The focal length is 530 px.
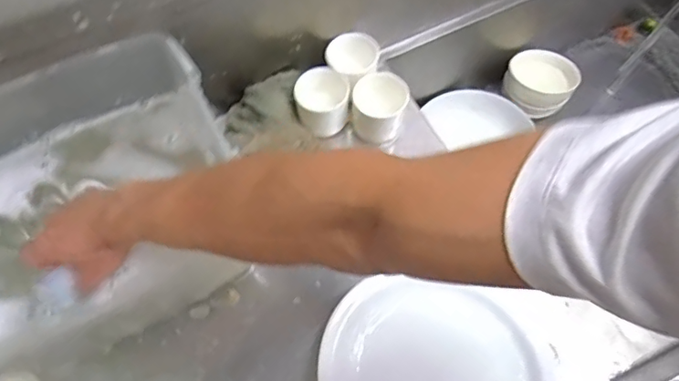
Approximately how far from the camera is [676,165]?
0.655ft

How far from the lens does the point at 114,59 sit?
0.52 meters

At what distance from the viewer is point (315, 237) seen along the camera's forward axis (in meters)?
0.33

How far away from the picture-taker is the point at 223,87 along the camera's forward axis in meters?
0.69

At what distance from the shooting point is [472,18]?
816 millimetres

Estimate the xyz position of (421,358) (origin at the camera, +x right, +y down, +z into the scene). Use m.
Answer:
(0.081, 0.169, 0.535)

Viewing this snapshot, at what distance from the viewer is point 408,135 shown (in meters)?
0.71

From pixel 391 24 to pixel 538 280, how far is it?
855 mm

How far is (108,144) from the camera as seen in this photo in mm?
540

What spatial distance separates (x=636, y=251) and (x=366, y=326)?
0.35 m

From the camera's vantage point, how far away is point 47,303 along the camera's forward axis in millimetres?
488

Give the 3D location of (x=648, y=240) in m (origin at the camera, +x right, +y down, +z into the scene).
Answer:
(0.117, 0.019, 0.210)

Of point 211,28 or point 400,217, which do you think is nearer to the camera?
point 400,217

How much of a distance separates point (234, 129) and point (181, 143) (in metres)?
0.12

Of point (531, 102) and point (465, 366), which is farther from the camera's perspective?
point (531, 102)

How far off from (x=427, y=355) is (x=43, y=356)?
1.341 ft

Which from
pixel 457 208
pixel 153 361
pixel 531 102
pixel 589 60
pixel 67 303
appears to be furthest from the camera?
pixel 589 60

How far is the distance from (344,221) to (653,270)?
15.3cm

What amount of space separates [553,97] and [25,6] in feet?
2.69

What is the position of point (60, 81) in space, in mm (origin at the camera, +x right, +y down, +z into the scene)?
(-284, -111, 518)

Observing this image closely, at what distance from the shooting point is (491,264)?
0.26 meters

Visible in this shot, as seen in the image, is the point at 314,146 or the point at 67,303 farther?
the point at 314,146

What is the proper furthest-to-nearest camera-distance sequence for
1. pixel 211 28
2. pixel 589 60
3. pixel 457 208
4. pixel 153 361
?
1. pixel 589 60
2. pixel 211 28
3. pixel 153 361
4. pixel 457 208
